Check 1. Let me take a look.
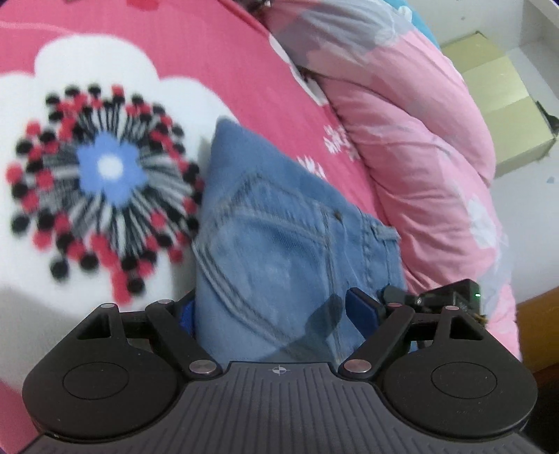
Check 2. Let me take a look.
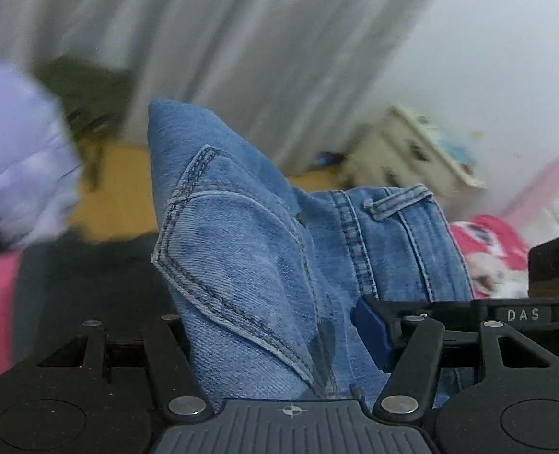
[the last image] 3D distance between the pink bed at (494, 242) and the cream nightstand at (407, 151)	63 centimetres
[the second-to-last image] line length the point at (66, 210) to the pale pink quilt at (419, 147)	46 centimetres
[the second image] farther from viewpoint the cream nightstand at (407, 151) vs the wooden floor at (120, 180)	The cream nightstand
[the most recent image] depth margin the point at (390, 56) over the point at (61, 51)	54 centimetres
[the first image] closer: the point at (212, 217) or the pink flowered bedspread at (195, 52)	The point at (212, 217)
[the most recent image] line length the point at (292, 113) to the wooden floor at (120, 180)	75 centimetres
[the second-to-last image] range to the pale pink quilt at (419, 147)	38 centimetres
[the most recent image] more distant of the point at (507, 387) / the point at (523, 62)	The point at (523, 62)
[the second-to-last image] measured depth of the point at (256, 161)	16 centimetres
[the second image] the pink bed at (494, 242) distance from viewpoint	119 centimetres
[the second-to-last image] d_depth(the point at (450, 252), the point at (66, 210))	29 centimetres
